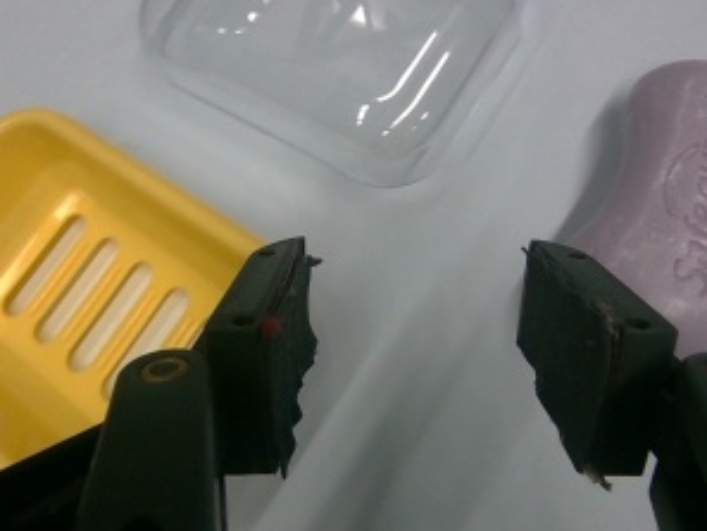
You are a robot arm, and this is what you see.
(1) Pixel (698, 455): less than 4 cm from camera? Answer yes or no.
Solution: No.
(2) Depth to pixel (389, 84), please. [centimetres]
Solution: 19 cm.
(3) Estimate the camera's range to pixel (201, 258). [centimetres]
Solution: 17 cm.
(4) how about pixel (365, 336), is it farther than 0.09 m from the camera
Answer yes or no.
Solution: Yes.
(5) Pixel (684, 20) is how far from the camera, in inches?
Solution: 7 in.
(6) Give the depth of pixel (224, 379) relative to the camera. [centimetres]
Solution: 7 cm.
